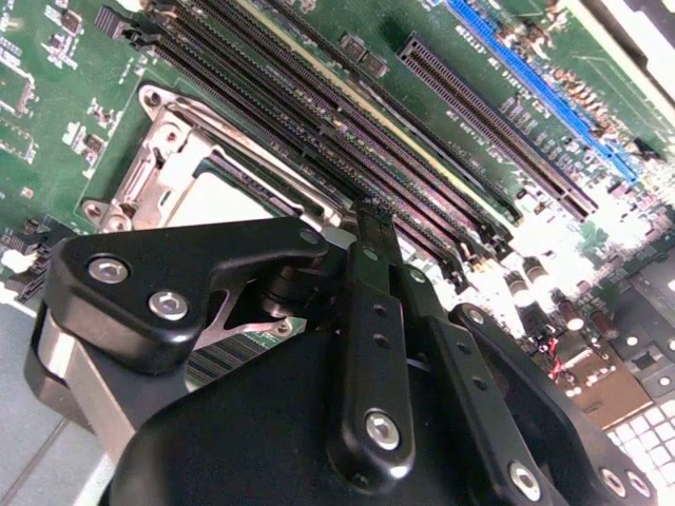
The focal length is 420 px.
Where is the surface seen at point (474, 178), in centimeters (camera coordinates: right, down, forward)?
(5.0, -2.6, 15.1)

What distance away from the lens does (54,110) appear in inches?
5.95

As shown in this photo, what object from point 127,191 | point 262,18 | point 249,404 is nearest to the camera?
point 249,404

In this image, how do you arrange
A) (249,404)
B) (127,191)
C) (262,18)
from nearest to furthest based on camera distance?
(249,404), (262,18), (127,191)

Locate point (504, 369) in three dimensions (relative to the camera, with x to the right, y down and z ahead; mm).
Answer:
(41, 29, 102)

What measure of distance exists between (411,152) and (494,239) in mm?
44

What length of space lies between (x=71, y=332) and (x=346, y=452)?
0.049 meters

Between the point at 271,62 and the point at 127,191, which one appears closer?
the point at 271,62

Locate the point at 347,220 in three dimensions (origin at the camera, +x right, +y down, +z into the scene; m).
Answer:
(0.004, -0.010, 0.143)

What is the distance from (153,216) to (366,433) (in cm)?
13.2

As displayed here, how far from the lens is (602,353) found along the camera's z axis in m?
0.179

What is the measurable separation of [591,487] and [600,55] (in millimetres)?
78

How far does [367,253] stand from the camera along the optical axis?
11.8 cm

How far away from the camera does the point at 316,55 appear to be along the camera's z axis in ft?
0.439

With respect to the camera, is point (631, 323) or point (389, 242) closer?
point (389, 242)

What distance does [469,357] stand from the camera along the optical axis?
8.9 centimetres

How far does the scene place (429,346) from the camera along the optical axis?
0.093m

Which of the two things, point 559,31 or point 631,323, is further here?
point 631,323

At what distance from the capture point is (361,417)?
2.51 inches

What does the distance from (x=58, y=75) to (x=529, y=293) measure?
195 millimetres

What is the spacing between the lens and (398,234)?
16.3 centimetres

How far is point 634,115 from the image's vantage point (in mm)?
87

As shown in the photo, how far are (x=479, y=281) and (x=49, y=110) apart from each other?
17.0cm
